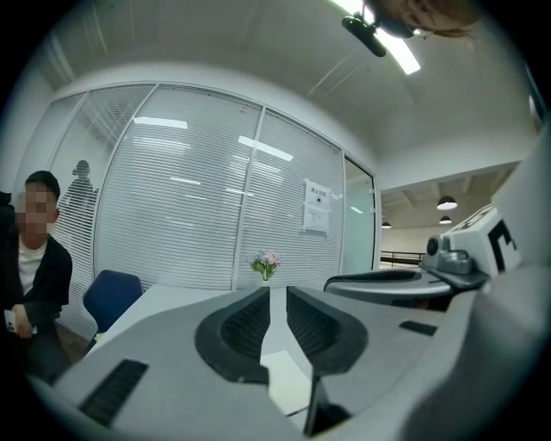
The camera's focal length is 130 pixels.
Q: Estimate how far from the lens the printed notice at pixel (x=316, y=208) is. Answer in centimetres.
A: It's about 118.7 cm away.
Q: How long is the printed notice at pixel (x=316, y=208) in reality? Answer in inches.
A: That's around 18.5 in.
